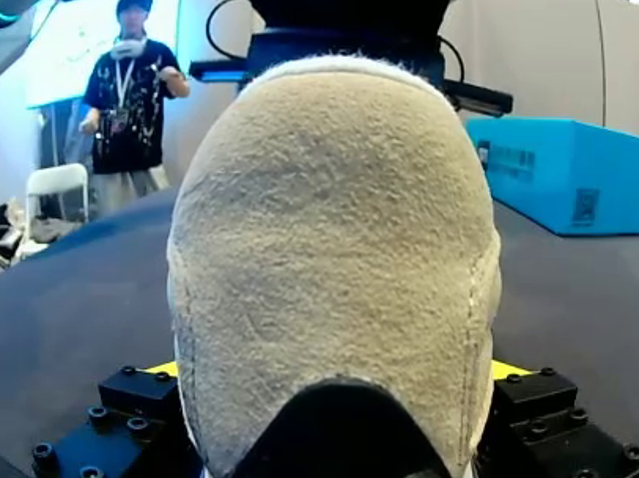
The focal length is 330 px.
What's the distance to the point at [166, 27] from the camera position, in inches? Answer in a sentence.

The camera is 59.7 inches from the point at [166, 27].

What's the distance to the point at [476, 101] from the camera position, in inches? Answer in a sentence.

The camera is 4.5 inches from the point at [476, 101].

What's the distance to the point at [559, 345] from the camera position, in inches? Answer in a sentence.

The camera is 5.9 inches from the point at [559, 345].

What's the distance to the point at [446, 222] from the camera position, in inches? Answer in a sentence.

The camera is 2.4 inches from the point at [446, 222].

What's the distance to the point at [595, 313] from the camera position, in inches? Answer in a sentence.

The camera is 6.7 inches from the point at [595, 313].

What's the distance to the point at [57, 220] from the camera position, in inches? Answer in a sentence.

The camera is 58.0 inches from the point at [57, 220].

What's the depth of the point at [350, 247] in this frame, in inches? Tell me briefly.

Approximately 2.3 inches.

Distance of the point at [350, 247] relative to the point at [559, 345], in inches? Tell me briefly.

Around 6.9 inches.

